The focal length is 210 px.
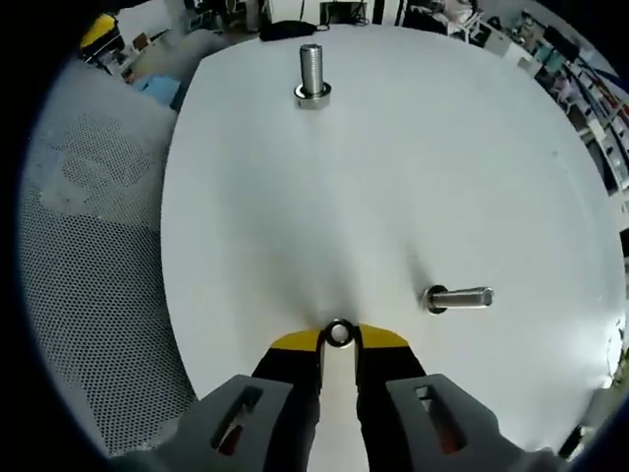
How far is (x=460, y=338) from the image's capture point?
11.6cm

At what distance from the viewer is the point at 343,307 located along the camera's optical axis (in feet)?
0.412

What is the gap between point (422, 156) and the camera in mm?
159

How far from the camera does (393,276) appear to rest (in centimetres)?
13.1

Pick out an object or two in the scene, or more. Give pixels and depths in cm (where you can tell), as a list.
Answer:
- threaded stud (313, 71): 13.8 cm
- desk (393, 147): 16.1 cm
- washer (339, 333): 11.8 cm
- mesh chair (88, 246)

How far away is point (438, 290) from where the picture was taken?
11.4 cm

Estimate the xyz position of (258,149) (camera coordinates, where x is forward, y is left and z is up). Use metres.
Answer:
(0.162, 0.061, 0.075)

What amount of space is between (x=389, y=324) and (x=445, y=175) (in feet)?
0.424

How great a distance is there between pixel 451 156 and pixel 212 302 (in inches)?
9.21

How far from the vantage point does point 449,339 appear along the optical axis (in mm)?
116

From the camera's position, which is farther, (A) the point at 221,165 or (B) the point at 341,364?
(A) the point at 221,165

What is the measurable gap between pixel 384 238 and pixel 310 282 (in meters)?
0.058

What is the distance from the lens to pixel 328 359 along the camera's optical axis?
116 millimetres

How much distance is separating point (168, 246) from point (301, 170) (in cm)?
13.1

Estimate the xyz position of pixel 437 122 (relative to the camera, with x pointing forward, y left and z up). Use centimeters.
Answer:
(17.4, -11.5, 12.0)

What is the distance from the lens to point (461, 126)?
17.4cm

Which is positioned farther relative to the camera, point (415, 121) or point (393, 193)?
point (415, 121)

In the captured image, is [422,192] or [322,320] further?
[422,192]
